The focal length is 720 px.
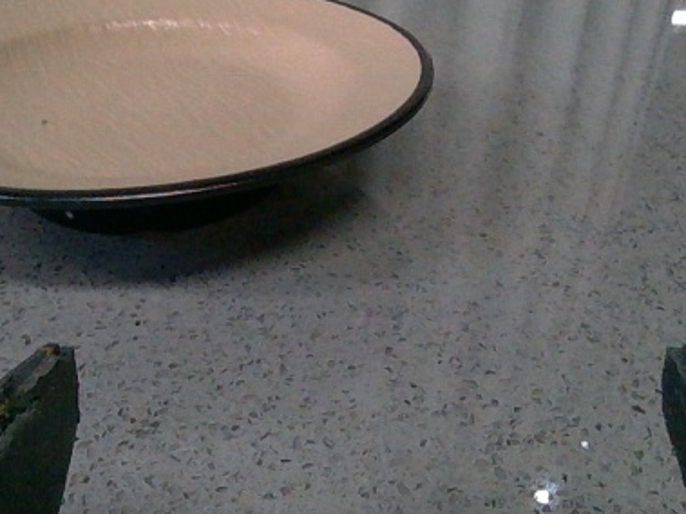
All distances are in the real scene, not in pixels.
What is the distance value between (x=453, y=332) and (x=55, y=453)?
0.145m

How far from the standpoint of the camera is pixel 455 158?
1.052 feet

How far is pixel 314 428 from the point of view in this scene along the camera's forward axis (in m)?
0.187

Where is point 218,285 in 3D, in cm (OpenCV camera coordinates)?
(-4.1, 0.9, 23.6)

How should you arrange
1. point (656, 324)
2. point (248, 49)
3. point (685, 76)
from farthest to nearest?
point (685, 76) > point (248, 49) > point (656, 324)

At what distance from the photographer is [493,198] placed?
292 millimetres

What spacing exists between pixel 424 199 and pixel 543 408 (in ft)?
0.368

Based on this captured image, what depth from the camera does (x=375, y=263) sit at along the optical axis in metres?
0.250

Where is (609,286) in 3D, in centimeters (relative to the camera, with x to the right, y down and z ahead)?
(8.8, 1.0, 24.6)

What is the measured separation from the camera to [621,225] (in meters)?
0.279

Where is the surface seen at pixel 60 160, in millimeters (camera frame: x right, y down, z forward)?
(-110, -38, 272)

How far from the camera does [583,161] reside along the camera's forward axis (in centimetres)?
32.5

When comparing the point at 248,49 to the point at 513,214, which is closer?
the point at 513,214

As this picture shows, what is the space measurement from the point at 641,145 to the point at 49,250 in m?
0.265

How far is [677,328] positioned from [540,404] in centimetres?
6.1

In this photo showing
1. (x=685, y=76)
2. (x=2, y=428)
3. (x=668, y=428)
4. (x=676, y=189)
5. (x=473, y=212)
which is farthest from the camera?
(x=685, y=76)

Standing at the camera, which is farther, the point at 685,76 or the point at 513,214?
the point at 685,76

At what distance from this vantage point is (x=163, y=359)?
20.5cm

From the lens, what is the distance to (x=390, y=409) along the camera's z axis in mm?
194

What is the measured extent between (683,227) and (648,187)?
3.3 cm

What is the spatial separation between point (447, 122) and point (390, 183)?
7.5 centimetres

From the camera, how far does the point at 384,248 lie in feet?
0.846

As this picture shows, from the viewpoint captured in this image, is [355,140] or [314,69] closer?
[355,140]
